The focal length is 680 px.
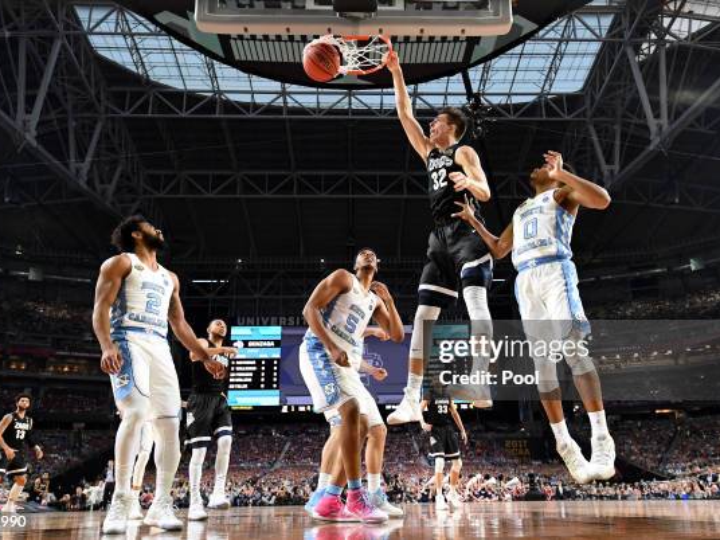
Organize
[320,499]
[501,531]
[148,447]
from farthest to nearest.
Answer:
[148,447] → [320,499] → [501,531]

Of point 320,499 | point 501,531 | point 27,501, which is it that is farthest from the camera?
point 27,501

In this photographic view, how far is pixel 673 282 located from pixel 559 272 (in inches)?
1205

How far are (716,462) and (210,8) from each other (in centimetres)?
2856

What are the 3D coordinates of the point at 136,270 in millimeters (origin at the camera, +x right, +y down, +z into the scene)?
(-1623, 5, 4924)

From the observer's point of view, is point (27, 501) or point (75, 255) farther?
point (75, 255)

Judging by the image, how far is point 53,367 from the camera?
1328 inches

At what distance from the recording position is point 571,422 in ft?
104

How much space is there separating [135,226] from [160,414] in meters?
1.41

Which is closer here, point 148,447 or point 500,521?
point 500,521

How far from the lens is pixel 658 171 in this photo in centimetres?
2596

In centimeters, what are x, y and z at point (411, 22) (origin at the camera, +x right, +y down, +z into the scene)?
(36, -170, 470)

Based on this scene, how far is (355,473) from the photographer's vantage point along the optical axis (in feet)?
16.9

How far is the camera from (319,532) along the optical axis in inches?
164

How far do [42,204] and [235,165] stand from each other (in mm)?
7356

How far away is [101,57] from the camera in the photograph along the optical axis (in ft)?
67.3

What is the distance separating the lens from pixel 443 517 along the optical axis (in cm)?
689

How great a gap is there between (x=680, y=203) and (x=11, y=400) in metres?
30.8

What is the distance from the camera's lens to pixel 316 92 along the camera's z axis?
21.8m

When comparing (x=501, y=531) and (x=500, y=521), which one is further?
(x=500, y=521)

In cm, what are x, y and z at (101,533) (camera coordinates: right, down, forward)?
(-179, 183, 469)

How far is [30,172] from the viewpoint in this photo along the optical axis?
24.9 meters

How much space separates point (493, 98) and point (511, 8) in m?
18.6
